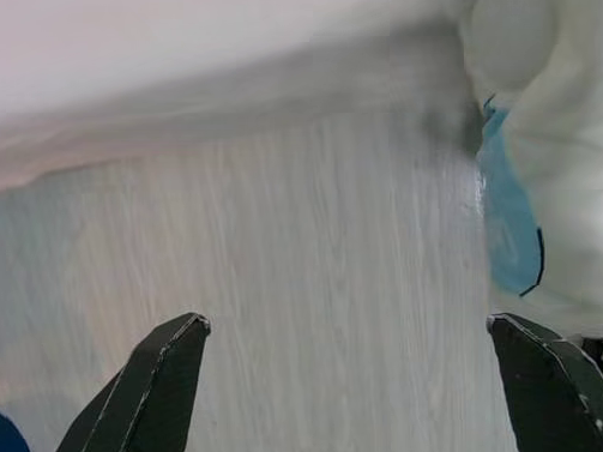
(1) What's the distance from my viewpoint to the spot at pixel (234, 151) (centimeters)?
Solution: 75.1
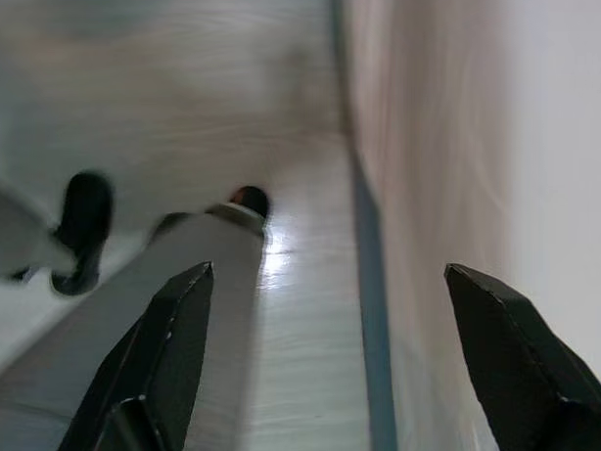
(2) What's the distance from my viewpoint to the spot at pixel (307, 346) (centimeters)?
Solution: 60.8
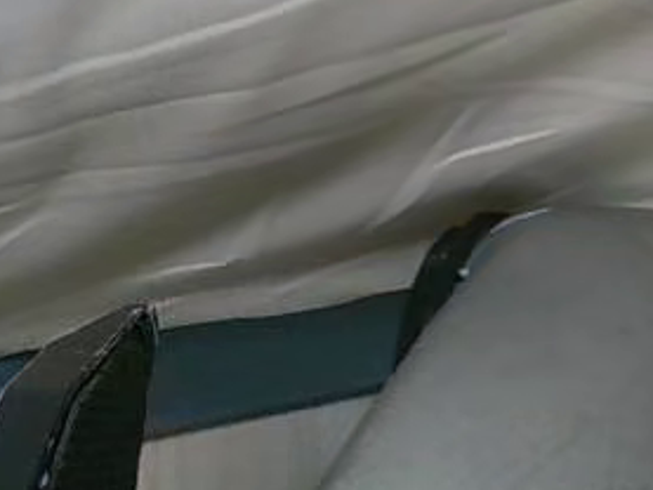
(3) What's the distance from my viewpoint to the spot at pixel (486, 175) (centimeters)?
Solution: 28.2
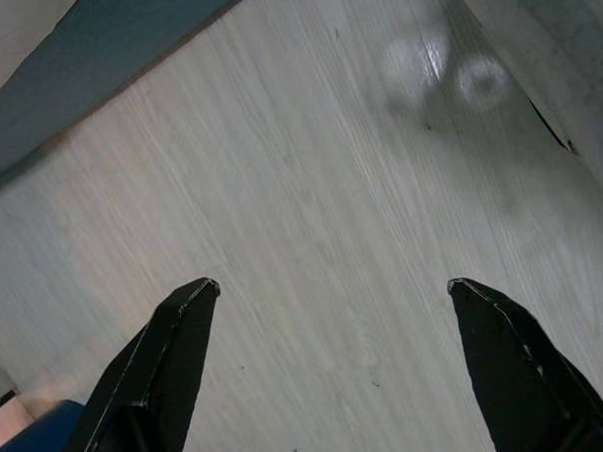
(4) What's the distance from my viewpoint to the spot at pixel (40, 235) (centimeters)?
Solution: 81.4
